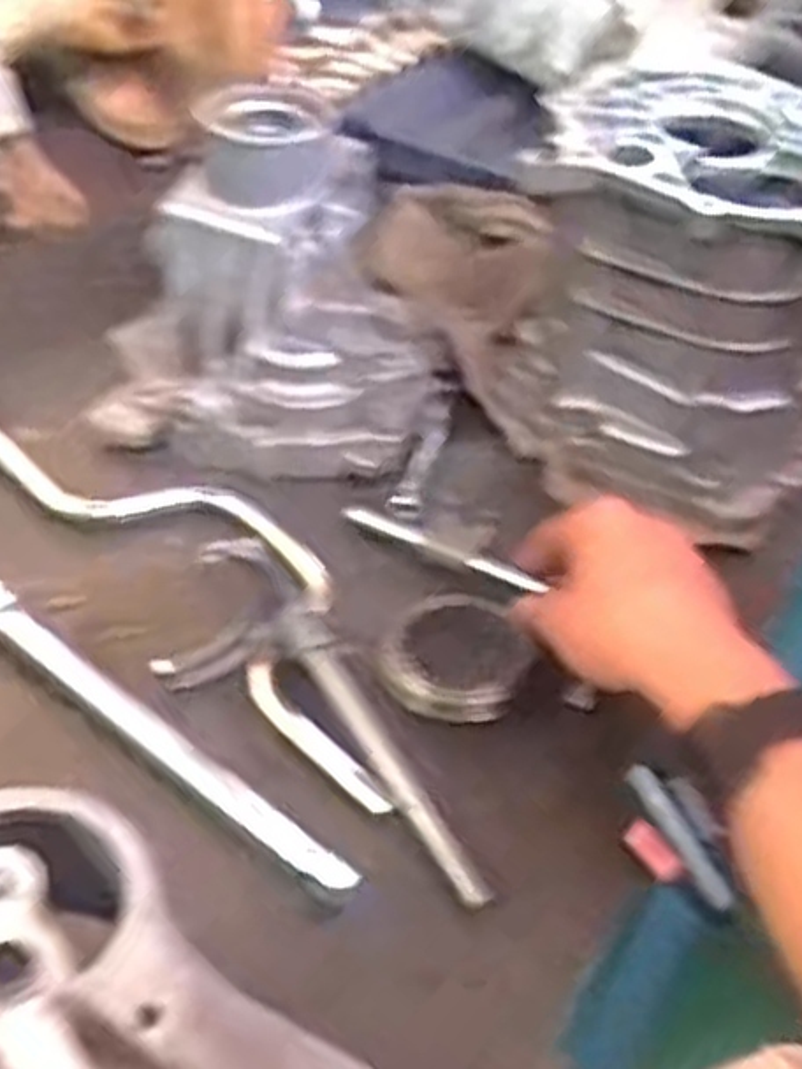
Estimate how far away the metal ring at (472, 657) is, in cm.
65.3
